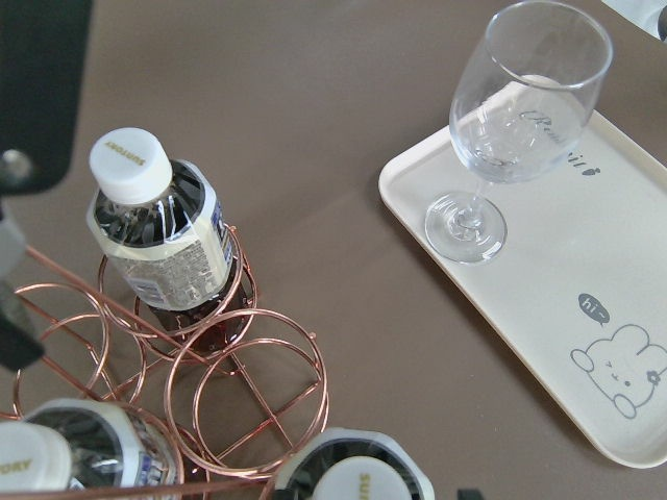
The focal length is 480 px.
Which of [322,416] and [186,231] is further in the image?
[322,416]

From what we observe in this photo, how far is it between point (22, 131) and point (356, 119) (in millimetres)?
430

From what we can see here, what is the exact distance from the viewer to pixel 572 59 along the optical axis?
25.7cm

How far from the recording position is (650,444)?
1.106ft

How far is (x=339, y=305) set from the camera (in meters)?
0.392

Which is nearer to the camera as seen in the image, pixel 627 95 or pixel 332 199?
pixel 332 199

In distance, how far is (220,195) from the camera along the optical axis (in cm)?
44.1

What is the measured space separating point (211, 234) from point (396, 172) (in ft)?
0.793

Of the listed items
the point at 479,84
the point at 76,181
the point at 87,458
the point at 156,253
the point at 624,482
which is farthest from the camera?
the point at 76,181

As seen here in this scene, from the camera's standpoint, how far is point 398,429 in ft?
1.147

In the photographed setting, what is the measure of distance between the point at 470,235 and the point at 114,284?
30.4cm

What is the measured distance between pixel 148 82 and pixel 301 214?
9.08 inches

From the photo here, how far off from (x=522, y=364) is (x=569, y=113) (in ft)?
0.659

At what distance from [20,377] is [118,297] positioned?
3.62 inches

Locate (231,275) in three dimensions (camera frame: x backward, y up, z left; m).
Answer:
(-0.289, -0.016, 0.062)

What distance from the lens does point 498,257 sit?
1.322 feet

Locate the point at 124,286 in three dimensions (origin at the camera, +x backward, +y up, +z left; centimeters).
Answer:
(-40.6, -3.2, 17.7)

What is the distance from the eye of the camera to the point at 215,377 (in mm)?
371

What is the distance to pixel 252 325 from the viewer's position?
15.24 inches

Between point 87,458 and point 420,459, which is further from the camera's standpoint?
point 420,459

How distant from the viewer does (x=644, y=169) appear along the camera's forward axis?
0.431 m

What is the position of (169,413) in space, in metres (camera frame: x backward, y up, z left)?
(-0.254, -0.087, 0.087)

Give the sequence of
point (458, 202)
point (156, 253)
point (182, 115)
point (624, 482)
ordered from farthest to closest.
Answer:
point (182, 115) → point (458, 202) → point (624, 482) → point (156, 253)
